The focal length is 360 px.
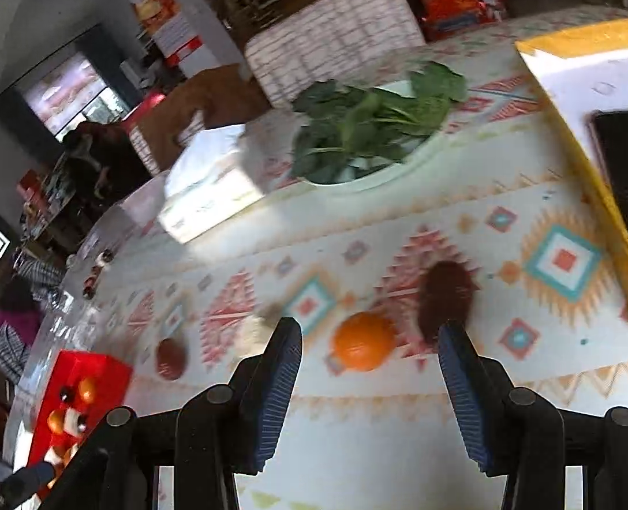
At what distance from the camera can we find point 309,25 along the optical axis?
71.2cm

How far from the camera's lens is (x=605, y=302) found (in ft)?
0.471

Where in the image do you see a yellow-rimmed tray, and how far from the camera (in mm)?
(563, 96), 242 mm

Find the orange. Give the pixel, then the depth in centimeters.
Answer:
(365,347), 18.9 centimeters

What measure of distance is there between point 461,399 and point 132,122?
3.170 metres

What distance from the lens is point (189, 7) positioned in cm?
207.6

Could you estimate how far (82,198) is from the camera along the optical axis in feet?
10.573

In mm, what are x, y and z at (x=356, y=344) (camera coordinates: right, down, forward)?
(23, 50, 192)

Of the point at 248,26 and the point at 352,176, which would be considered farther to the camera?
the point at 248,26

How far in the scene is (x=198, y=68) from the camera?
2.383 meters

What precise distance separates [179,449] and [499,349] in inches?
6.62

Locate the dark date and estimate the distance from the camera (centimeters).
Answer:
[447,298], 18.0 centimeters

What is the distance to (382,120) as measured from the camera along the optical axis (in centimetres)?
27.7

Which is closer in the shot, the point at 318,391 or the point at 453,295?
the point at 453,295

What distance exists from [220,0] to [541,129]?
3.570 meters

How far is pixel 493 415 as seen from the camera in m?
0.067

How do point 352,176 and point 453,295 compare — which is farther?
point 352,176

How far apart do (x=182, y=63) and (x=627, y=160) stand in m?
2.916

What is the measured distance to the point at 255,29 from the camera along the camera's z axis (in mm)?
3093

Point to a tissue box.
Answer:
(212, 177)

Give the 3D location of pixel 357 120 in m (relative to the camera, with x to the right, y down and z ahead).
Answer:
(0.035, -0.115, 0.287)
